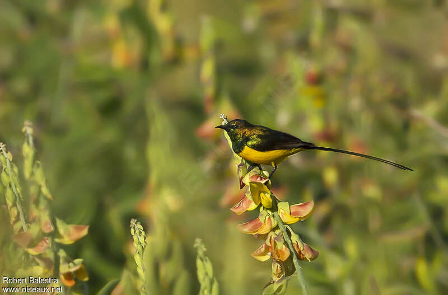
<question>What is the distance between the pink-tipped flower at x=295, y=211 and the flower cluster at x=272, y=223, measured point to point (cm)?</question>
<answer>2.1 cm.</answer>
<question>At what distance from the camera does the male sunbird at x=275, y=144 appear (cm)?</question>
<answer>72.6 cm.</answer>
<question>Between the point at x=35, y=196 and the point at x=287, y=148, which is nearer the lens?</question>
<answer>The point at x=35, y=196.</answer>
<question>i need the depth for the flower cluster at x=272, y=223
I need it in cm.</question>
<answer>65.3 cm.</answer>
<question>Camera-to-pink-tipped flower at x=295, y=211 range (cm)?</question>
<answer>66.0 cm.</answer>
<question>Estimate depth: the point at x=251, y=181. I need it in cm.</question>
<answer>64.0 cm.</answer>
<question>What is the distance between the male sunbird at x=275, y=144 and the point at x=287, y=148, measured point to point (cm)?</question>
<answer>1.2 cm.</answer>
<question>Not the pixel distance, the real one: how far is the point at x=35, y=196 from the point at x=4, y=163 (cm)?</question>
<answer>4.1 cm.</answer>
